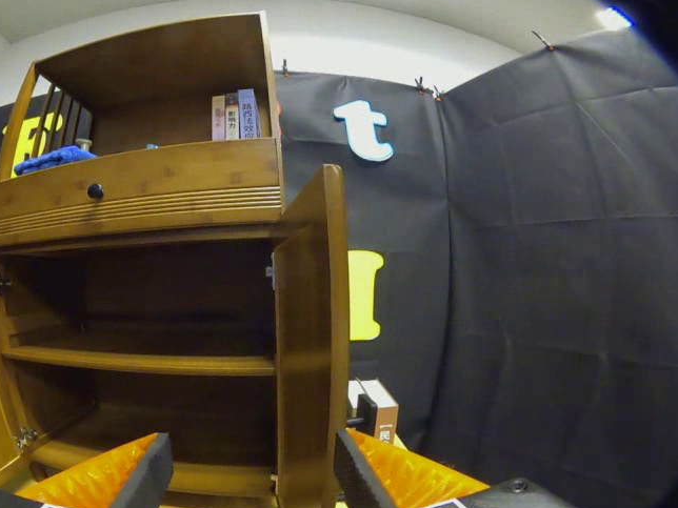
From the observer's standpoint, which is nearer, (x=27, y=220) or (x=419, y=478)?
(x=419, y=478)

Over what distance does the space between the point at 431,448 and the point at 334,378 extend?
119.5 centimetres

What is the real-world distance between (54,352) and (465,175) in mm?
1306

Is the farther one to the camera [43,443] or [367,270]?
[367,270]

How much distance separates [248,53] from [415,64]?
901mm

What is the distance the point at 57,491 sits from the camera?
0.170 feet

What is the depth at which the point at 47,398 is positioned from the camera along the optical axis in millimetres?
475

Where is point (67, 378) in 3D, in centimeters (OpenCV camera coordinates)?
(-65.3, 34.6, 57.5)

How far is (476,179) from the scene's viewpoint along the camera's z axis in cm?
108.3

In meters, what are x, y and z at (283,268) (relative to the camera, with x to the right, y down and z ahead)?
(-0.059, 0.018, 0.357)

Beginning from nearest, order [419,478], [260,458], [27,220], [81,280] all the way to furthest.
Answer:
[419,478] → [27,220] → [260,458] → [81,280]

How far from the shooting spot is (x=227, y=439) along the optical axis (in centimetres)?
62.7

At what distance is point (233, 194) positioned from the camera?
1.463 feet

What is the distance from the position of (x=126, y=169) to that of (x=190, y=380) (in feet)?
2.091

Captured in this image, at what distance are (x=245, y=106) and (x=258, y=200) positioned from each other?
391 mm

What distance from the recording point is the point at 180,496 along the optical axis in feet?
1.470

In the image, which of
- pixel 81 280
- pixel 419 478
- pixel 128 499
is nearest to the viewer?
pixel 128 499

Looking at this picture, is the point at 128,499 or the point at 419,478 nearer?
the point at 128,499

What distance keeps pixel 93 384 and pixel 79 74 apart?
98.9 cm

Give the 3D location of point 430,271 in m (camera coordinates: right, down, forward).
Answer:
(0.314, 0.062, 1.124)

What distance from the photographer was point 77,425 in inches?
21.22

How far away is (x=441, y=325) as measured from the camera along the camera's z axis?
1.126 meters

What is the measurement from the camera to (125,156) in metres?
0.425
